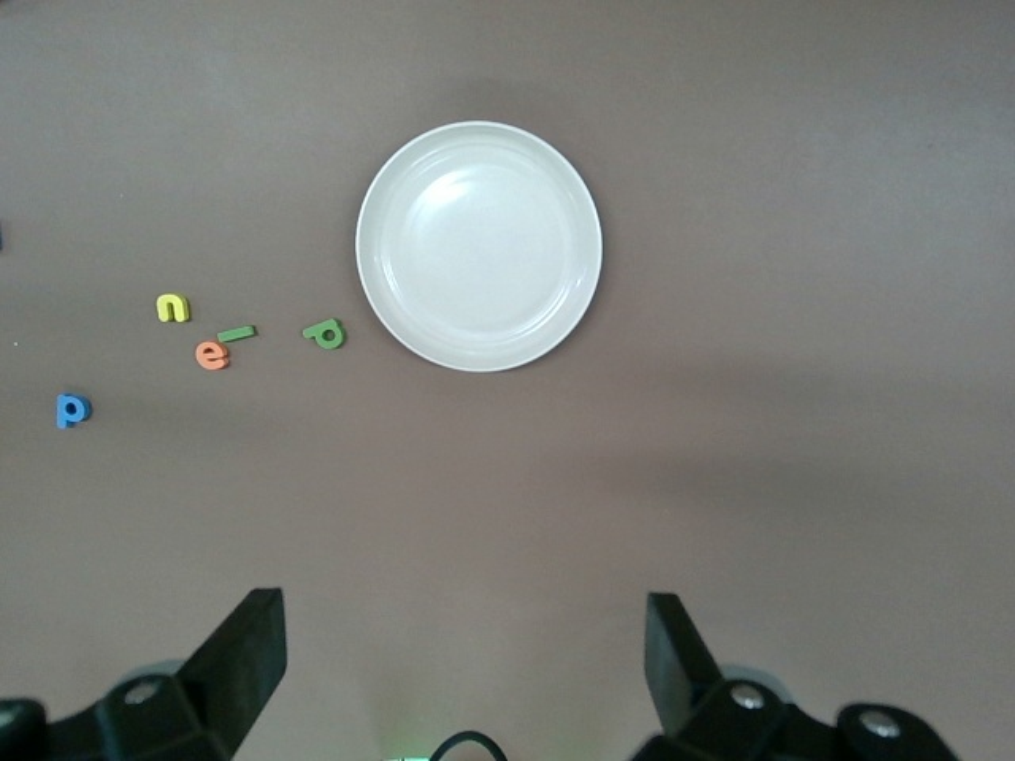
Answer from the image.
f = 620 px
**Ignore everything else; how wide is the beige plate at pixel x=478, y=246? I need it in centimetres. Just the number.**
19.8

